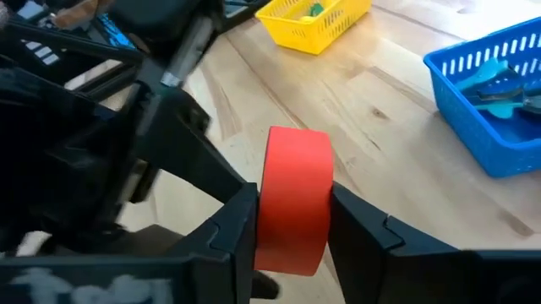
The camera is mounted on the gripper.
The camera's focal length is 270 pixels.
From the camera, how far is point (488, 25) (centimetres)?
About 31.3 cm.
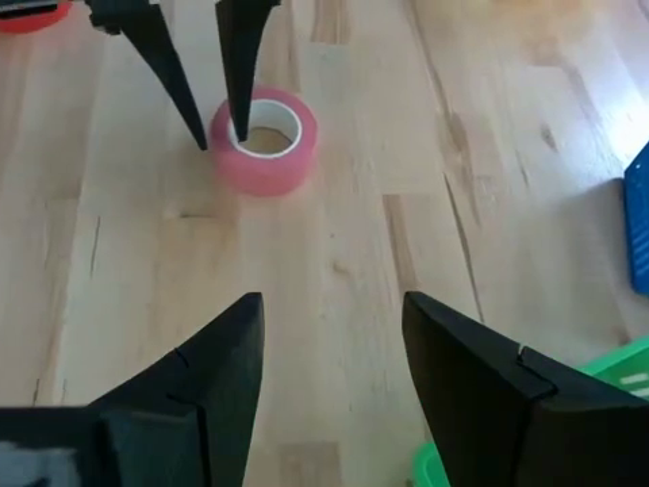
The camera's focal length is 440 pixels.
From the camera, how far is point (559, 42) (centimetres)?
About 35.7 cm.
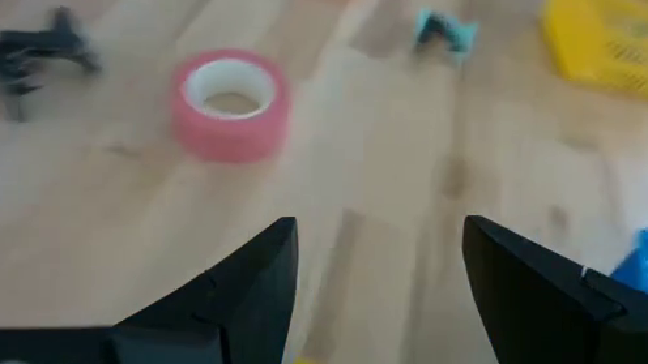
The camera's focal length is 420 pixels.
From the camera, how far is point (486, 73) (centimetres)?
About 31.2 cm.
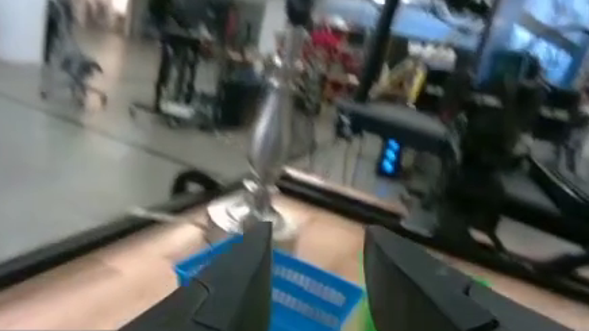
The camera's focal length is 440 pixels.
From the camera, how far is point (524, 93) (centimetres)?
About 54.2 cm.
